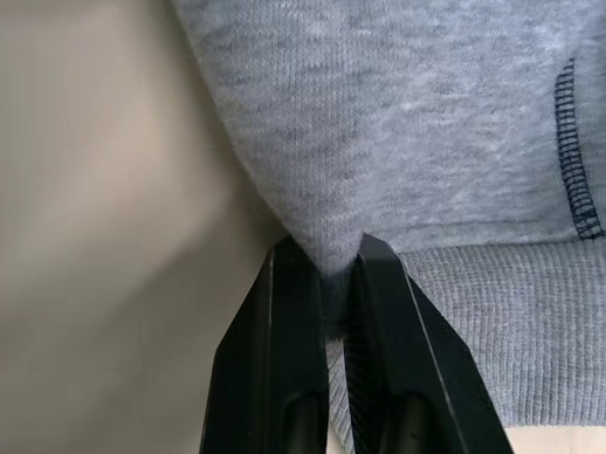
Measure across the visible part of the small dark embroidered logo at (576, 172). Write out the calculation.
Real size ~ 3.9 cm
Endpoints: (560, 75), (588, 237)
Size in pixels = sqrt((588 - 560)**2 + (237 - 75)**2) = 164 px
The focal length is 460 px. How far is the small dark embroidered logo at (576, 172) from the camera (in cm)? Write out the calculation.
Depth = focal length * real size / size in pixels = 460 * 3.9 / 164 = 10.9 cm
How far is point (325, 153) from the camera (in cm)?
6.9
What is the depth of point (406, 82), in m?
0.080
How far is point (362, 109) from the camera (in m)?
0.071
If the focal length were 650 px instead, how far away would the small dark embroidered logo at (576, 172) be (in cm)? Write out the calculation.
Depth = focal length * real size / size in pixels = 650 * 3.9 / 164 = 15.5 cm
